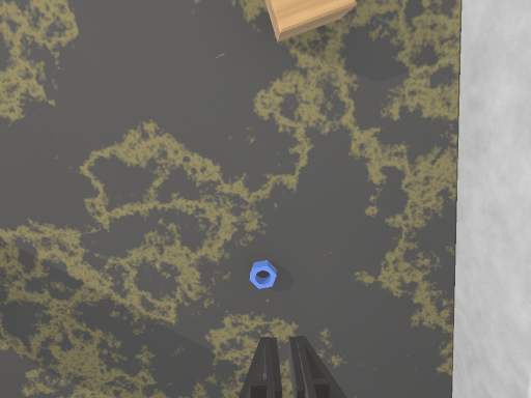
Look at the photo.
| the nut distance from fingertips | 4.5in |
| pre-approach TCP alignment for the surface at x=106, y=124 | left 3.9in, up 2.8in |
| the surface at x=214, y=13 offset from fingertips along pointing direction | 4.2in |
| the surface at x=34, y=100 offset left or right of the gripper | left 5.4in |
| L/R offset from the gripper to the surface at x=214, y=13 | left 1.2in |
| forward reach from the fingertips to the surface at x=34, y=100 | 4.4in |
